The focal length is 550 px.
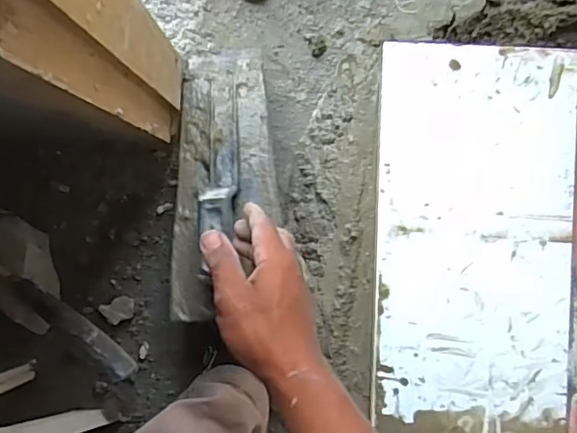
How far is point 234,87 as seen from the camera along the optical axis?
61.1 centimetres

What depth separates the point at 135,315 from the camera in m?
0.669

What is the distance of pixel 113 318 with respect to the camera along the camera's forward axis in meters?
0.656

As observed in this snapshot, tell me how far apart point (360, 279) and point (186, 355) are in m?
0.234

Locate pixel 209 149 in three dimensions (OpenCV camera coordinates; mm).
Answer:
(-83, -72, 593)

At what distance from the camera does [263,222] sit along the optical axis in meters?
0.463

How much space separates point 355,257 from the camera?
2.091 feet

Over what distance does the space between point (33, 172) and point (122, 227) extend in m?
0.124

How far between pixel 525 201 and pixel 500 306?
0.125 m

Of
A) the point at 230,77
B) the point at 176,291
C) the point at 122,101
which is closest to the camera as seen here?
the point at 122,101

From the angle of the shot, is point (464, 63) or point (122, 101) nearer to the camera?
point (122, 101)

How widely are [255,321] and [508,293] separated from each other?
36.9cm

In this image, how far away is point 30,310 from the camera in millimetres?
589

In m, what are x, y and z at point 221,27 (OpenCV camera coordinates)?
(-0.079, -0.224, 0.657)

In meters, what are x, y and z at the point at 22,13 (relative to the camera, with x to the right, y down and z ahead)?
(-0.129, -0.099, 0.273)

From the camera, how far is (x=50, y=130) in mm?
671

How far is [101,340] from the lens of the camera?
595 millimetres

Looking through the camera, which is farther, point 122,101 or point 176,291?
point 176,291

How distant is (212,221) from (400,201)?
22.6 cm

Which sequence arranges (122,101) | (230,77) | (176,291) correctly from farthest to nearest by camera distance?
(230,77)
(176,291)
(122,101)

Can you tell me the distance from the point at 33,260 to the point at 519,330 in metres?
0.552

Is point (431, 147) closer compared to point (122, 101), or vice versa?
point (122, 101)

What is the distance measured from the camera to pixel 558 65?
0.618 m
